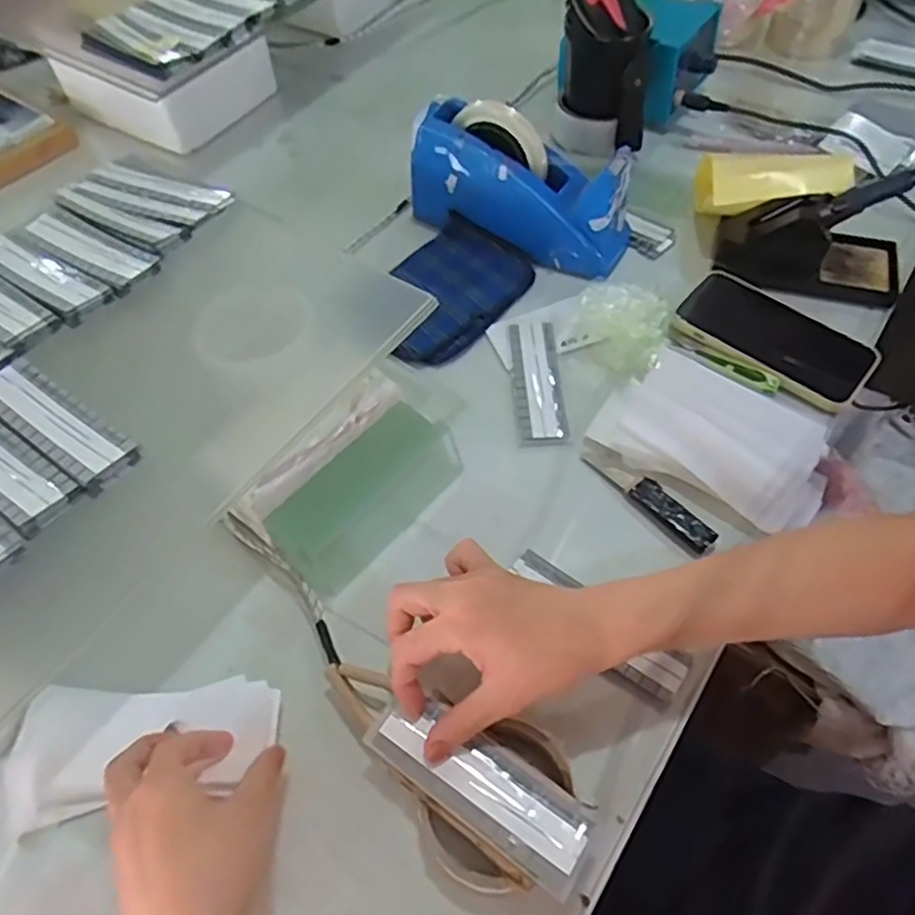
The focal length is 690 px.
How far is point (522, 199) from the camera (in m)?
0.62
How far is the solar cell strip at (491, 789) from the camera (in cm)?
38.6
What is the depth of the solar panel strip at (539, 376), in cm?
59.0
